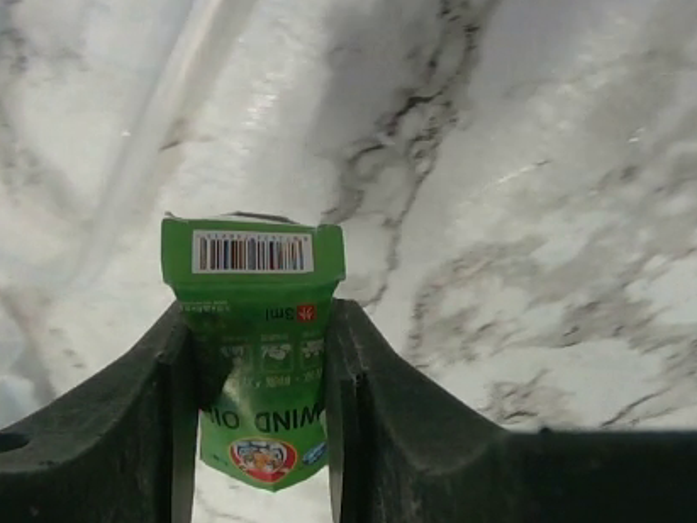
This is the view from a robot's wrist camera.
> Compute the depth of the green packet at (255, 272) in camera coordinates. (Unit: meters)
~0.121 m
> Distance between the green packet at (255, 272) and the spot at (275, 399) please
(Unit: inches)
~1.0 in
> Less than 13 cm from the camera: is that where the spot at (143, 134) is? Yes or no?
no
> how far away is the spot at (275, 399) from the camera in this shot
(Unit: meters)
~0.130 m
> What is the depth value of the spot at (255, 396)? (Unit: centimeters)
~12.9 cm
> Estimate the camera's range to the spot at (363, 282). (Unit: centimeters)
~20.2 cm
